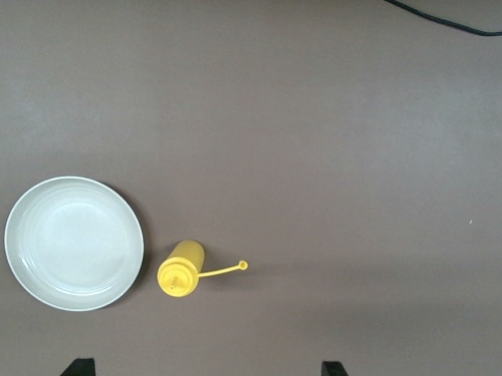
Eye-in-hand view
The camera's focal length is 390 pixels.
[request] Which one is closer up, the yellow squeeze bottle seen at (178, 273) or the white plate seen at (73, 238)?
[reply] the yellow squeeze bottle
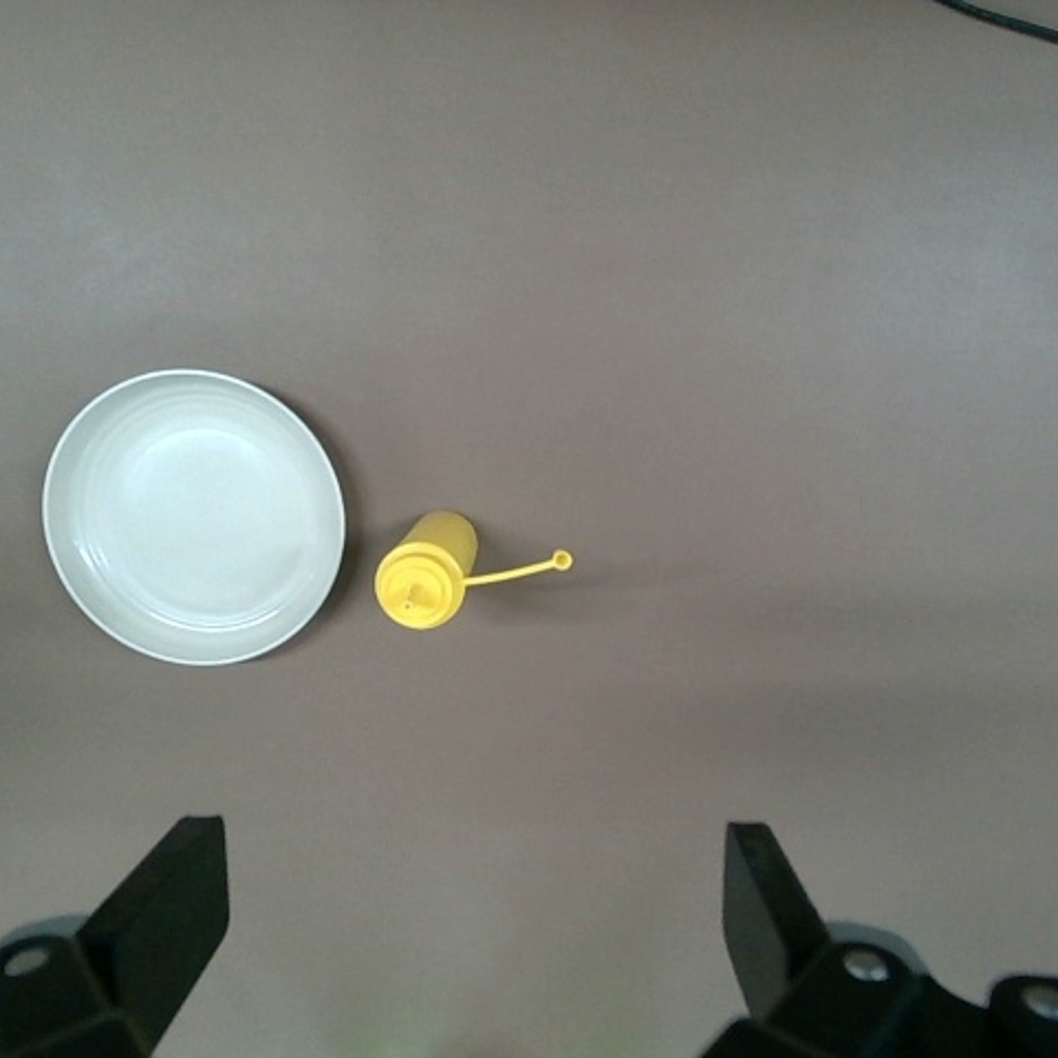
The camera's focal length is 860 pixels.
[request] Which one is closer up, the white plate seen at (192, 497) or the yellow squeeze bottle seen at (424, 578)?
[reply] the yellow squeeze bottle
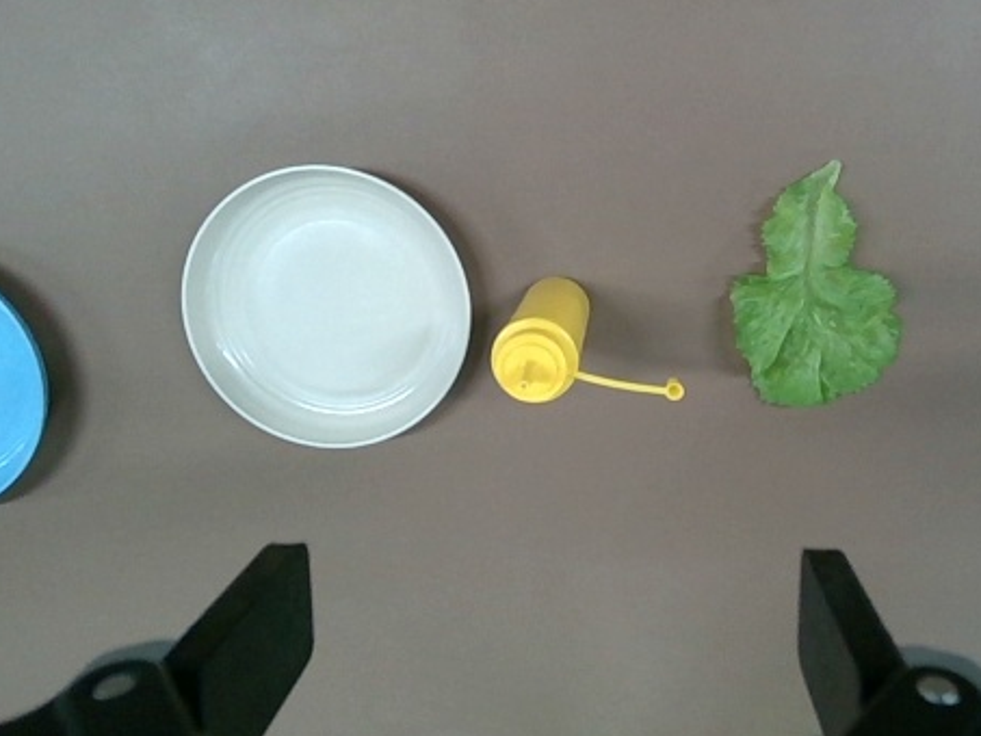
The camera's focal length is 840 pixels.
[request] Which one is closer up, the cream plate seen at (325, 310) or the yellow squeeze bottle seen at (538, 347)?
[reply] the yellow squeeze bottle
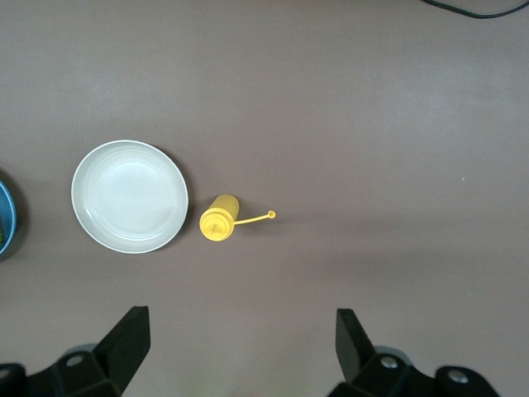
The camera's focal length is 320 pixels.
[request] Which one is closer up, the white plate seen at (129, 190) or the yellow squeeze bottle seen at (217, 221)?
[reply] the yellow squeeze bottle
